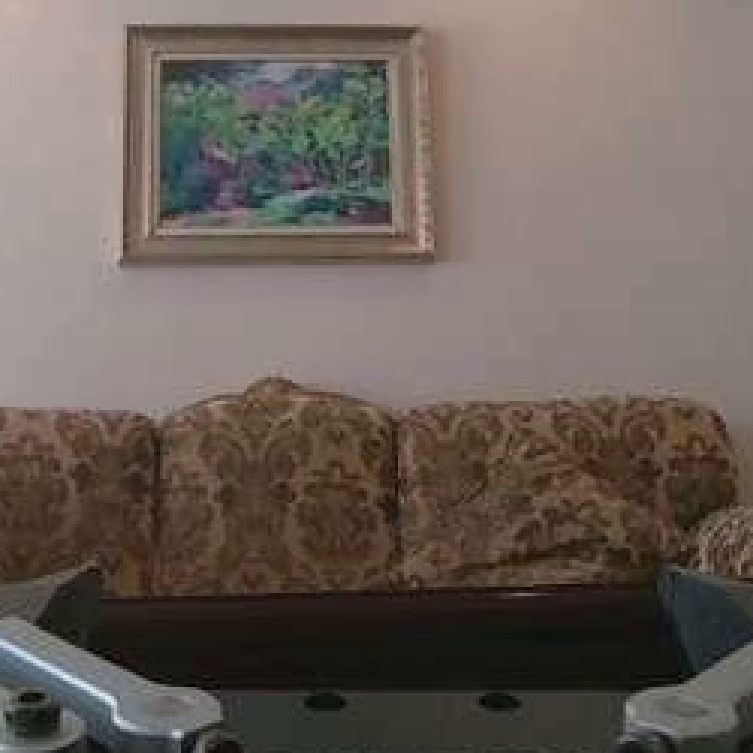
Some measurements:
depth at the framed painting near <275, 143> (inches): 113.9
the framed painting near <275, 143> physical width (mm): 737
